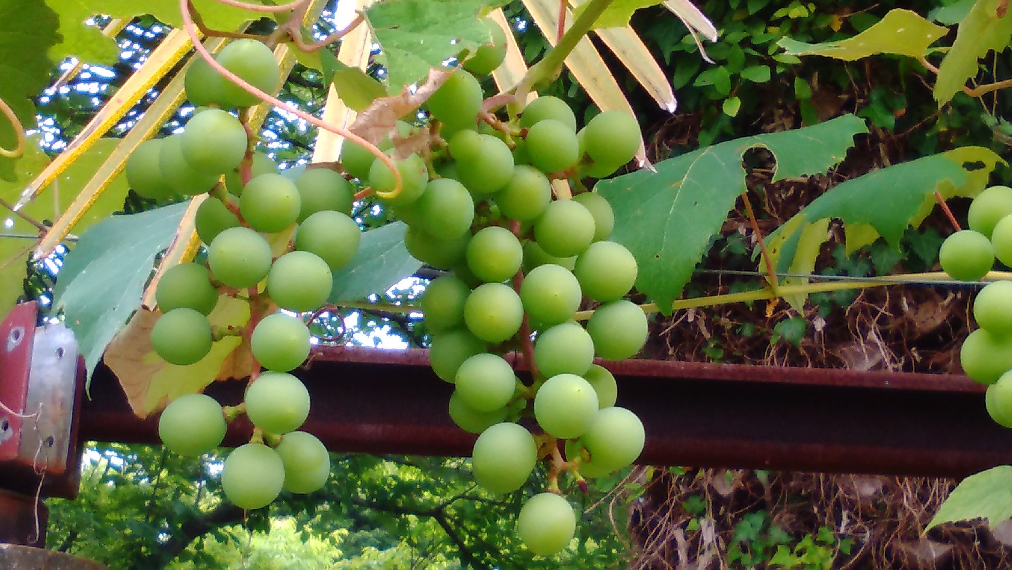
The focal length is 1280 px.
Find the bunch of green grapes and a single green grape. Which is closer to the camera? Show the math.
Bunch of green grapes: at (520, 281), depth: about 35.5 cm
Single green grape: at (504, 457), depth: about 32.2 cm
Comparison: 32.2 < 35.5
Closer: single green grape
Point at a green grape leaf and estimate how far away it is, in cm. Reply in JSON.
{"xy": [705, 198], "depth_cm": 45.0}
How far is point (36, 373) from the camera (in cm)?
45.0
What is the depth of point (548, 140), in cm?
34.6
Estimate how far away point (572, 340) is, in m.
0.333
